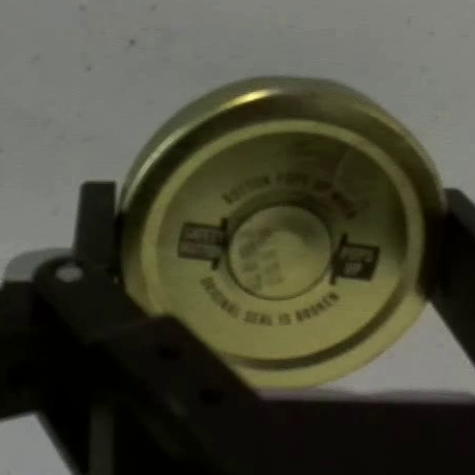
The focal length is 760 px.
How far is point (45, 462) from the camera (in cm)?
24.0
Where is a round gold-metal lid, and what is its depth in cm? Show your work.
Pixel: (283, 204)
Edge pixels: (157, 133), (416, 316)
Size in the image = sqrt((416 - 157)**2 + (316 - 133)**2) = 317 px
Actual size ~ 6.4 cm
Depth = focal length * actual size / size in the image = 760 * 6.4 / 317 = 15.3 cm
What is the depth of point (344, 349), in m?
0.154
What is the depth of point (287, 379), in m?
0.156
